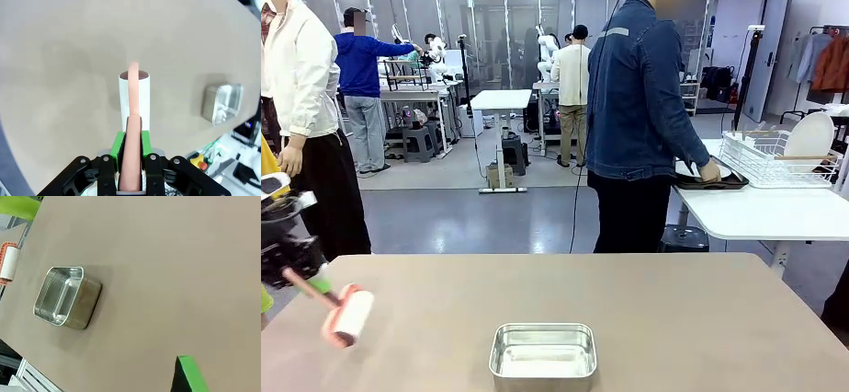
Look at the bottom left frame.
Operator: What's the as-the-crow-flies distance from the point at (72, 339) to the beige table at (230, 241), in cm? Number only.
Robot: 39.2
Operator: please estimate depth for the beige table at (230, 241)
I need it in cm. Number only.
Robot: 46.0
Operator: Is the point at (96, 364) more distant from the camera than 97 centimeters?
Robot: No
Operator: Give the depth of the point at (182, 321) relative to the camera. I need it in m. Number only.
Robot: 0.475
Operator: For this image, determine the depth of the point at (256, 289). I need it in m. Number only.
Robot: 0.401
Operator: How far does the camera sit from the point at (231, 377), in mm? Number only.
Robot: 380
